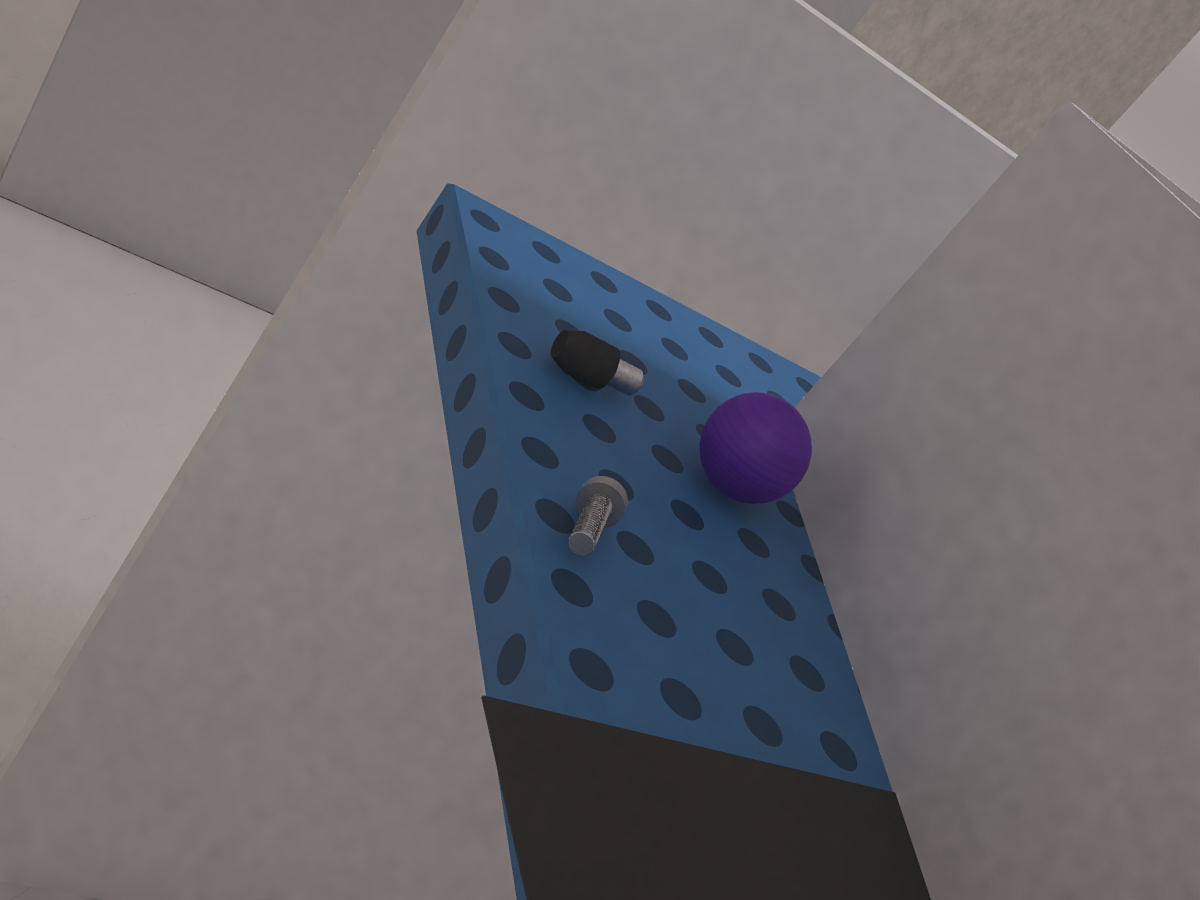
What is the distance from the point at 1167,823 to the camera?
29.2 centimetres

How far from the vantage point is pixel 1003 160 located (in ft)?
2.108

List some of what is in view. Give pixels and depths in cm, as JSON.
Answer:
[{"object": "ball", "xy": [755, 448], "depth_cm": 43.0}, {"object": "plug", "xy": [595, 362], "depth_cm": 44.3}]

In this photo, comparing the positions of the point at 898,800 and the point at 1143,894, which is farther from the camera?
the point at 898,800

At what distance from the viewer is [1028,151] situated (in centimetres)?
46.2

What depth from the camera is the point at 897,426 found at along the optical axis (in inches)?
17.91

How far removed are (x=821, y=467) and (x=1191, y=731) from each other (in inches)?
8.07

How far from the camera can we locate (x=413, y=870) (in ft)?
3.072

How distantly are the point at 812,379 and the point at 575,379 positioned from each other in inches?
7.68

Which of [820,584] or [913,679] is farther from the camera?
[820,584]

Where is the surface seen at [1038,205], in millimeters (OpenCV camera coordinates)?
(154, -86, 442)

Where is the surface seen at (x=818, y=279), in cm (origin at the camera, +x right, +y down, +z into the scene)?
(11.6, -9.0, 66.8)

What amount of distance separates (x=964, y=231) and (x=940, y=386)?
2.75 inches

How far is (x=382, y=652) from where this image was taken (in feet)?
2.573

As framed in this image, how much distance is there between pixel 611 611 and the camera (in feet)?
1.161

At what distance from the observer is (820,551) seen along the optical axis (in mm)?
461

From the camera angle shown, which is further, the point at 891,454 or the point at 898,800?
the point at 891,454
